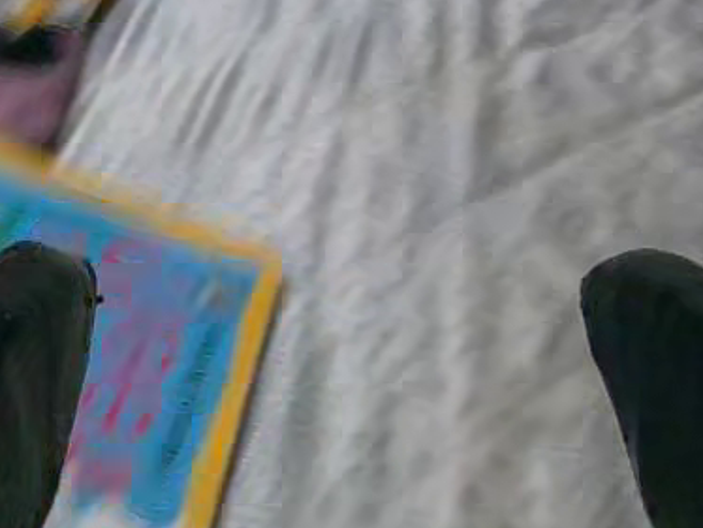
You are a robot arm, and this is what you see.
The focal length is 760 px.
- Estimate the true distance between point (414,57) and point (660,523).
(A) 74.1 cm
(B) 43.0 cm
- (B) 43.0 cm
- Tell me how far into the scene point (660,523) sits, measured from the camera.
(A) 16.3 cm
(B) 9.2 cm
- (B) 9.2 cm
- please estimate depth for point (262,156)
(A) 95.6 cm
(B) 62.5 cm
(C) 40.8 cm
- (C) 40.8 cm
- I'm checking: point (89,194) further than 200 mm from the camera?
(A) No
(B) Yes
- (B) Yes
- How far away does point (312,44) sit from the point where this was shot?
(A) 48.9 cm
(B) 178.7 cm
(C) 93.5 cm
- (A) 48.9 cm
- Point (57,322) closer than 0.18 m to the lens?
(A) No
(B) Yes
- (B) Yes
